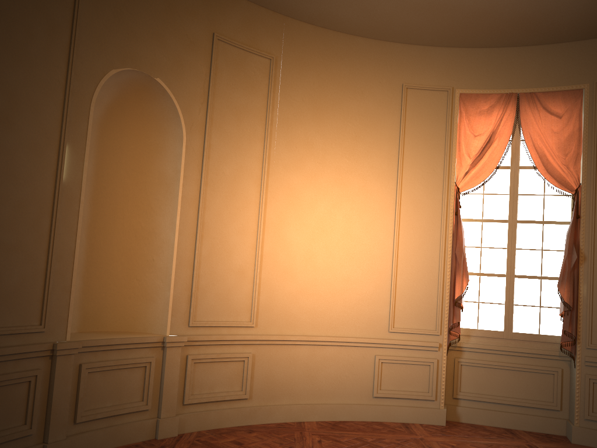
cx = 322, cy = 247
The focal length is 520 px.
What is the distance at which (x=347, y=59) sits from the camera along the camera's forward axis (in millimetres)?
5800

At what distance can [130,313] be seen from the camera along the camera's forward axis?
4.72 m

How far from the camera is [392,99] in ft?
19.3

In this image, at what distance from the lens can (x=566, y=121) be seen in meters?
5.62

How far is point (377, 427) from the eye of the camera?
5.38 m

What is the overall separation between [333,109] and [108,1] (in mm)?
2462

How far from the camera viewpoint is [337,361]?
5588 mm

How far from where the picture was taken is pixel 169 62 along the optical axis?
464cm

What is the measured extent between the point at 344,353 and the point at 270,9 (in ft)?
12.2

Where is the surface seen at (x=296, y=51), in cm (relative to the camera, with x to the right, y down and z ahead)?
(-28, -212, 556)

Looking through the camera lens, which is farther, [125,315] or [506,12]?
[506,12]

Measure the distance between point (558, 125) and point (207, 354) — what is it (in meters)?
4.42

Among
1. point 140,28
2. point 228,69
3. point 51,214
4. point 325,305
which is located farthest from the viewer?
point 325,305

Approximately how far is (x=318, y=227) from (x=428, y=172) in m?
1.43

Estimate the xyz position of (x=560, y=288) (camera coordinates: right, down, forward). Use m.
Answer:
(2.49, 0.42, 5.40)

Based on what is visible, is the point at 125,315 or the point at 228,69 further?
the point at 228,69

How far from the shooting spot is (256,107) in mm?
5297

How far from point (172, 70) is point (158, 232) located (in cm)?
147

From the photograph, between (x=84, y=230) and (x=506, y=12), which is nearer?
(x=84, y=230)

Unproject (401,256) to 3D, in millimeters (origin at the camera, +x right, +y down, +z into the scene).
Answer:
(884, 101, 5784)

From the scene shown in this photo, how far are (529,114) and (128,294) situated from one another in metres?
4.61

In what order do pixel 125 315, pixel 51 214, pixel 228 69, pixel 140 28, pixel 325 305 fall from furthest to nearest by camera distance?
pixel 325 305 > pixel 228 69 > pixel 125 315 > pixel 140 28 > pixel 51 214

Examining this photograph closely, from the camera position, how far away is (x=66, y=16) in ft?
12.4
